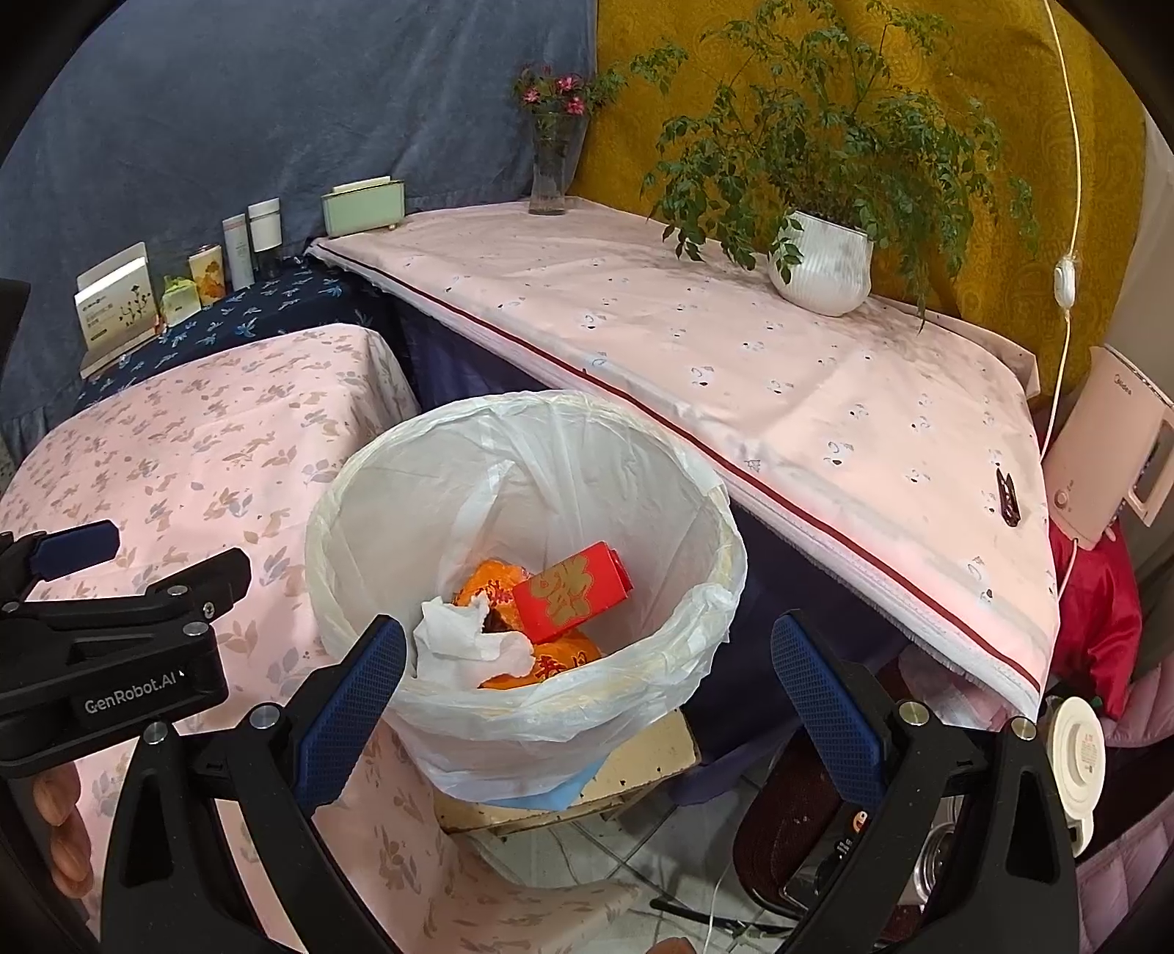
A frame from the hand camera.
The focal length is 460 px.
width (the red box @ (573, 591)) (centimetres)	5.3
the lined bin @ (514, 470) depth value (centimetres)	37.5
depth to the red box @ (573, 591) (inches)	14.1
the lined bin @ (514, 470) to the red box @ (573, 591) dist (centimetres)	11.0
